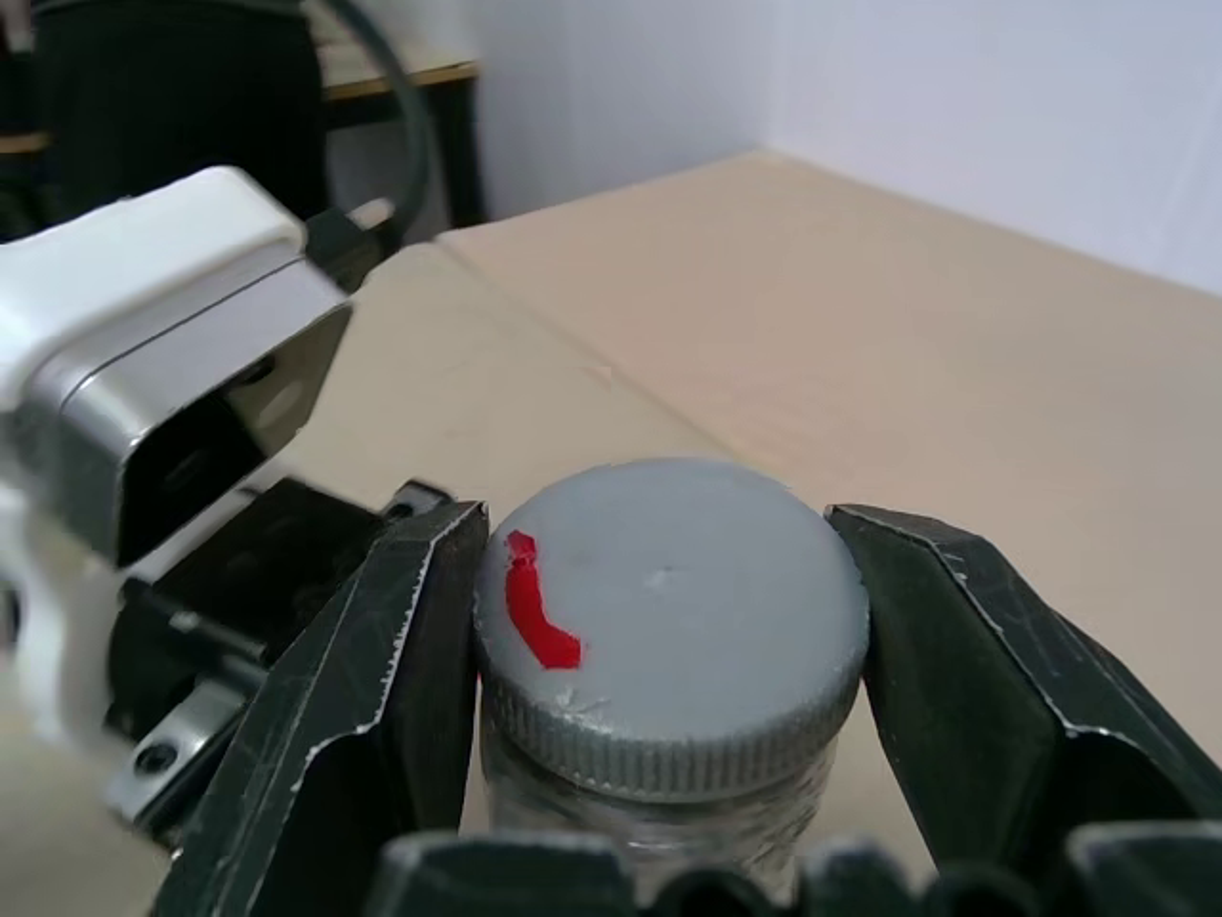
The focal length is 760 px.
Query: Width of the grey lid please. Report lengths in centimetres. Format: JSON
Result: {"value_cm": 4.3}
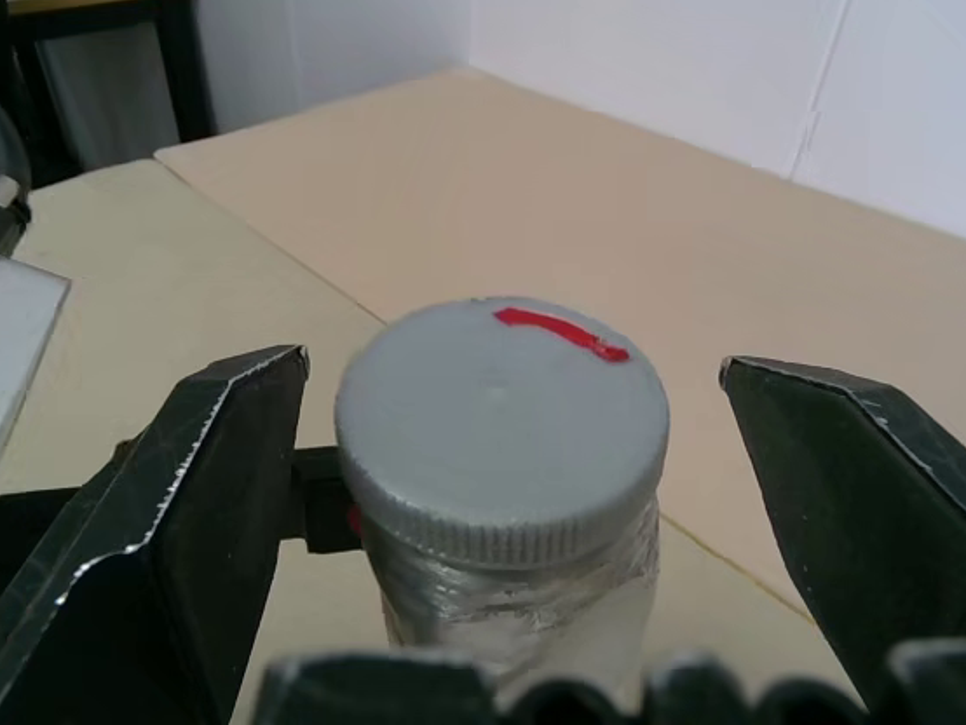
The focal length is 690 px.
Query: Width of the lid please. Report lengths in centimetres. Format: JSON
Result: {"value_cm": 4.2}
